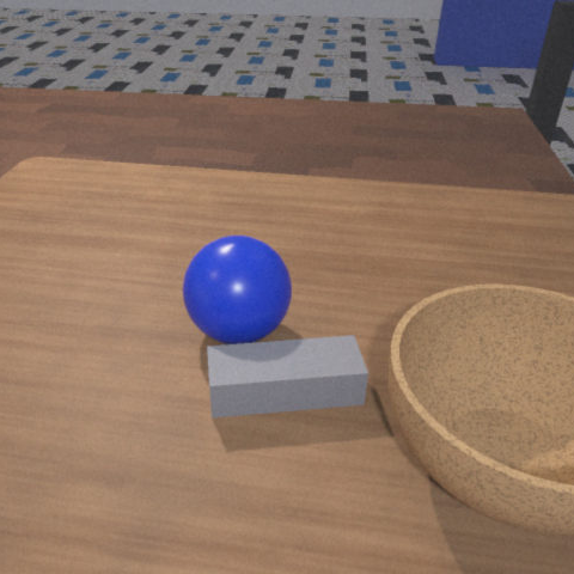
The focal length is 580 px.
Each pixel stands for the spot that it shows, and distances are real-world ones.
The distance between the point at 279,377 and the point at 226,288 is 1.9 inches.
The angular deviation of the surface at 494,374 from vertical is 43°.
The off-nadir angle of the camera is 55°.
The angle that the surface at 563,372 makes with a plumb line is 33°.
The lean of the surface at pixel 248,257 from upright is 67°.
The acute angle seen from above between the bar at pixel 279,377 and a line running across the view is 8°.
